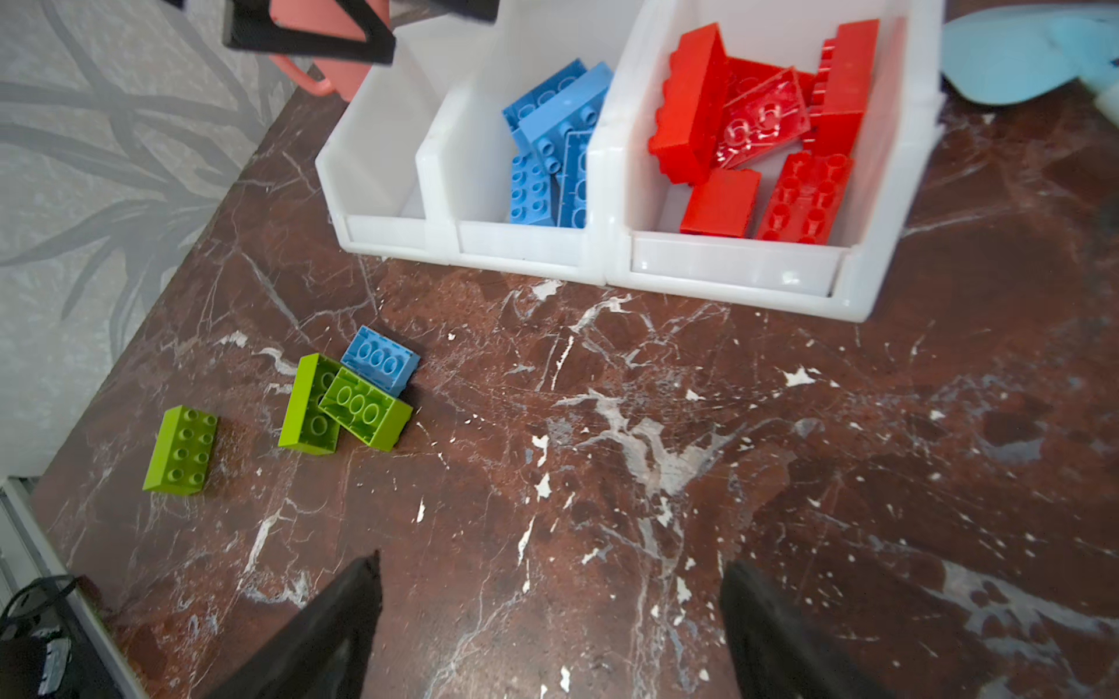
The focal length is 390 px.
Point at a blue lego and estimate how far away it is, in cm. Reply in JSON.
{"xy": [375, 357], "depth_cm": 29.9}
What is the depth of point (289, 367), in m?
0.351
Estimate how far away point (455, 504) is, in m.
0.239
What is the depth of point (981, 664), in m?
0.139
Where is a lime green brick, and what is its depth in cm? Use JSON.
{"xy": [370, 413], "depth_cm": 27.0}
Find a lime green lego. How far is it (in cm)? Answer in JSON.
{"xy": [176, 469], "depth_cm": 31.7}
